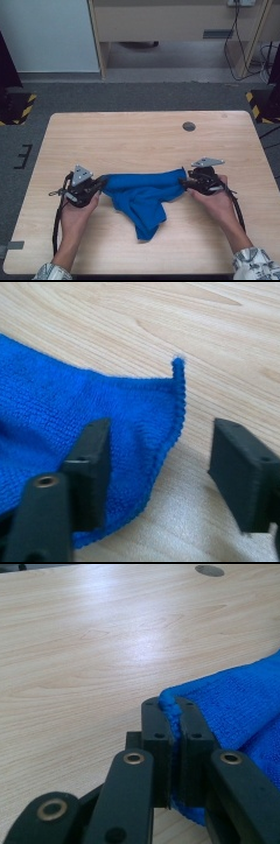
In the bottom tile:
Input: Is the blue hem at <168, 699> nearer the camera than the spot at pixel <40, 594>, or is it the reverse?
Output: The blue hem at <168, 699>, it seems.
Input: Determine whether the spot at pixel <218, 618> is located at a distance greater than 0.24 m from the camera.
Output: yes
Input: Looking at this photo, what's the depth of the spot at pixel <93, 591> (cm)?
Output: 33.0 cm, roughly.
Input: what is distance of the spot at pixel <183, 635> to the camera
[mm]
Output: The depth is 277 mm.
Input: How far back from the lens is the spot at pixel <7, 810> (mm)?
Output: Maybe 142 mm.
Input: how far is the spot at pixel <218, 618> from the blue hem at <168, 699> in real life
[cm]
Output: Roughly 23.6 cm.
